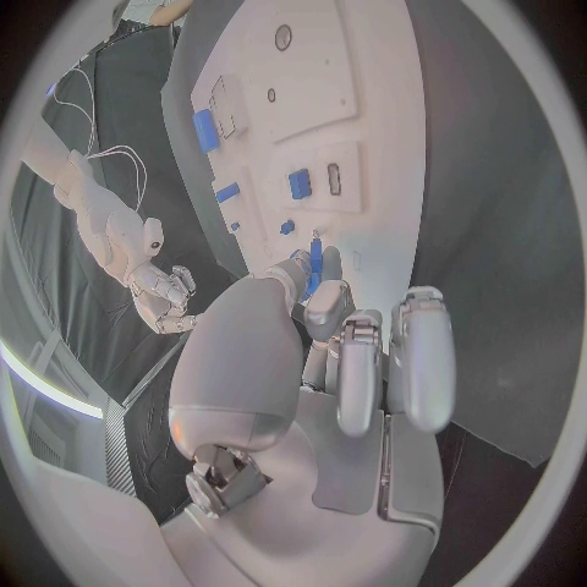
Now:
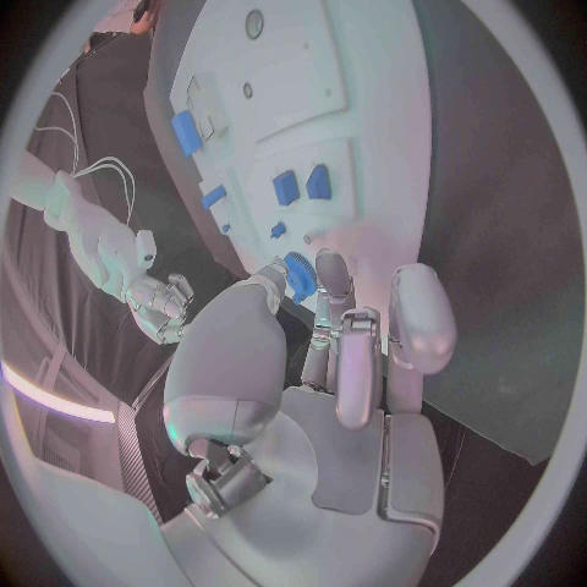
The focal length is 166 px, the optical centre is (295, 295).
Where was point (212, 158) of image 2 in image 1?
[227, 157]
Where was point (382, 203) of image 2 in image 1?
[385, 200]
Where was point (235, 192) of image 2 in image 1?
[248, 190]
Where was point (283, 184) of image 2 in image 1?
[296, 182]
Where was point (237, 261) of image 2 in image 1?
[241, 261]
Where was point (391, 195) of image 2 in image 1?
[393, 192]
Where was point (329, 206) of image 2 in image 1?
[337, 203]
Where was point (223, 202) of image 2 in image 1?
[234, 199]
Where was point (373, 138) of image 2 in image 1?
[379, 144]
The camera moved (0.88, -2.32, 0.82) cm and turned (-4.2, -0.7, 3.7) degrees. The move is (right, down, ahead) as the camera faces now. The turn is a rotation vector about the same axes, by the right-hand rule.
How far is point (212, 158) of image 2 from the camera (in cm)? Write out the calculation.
Same point in image 1: (227, 157)
Lens distortion: too large to triangulate
Depth by eye ≈ 22.0 cm
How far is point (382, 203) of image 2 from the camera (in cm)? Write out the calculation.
Same point in image 1: (385, 200)
Lens distortion: too large to triangulate
Depth by eye ≈ 10.5 cm
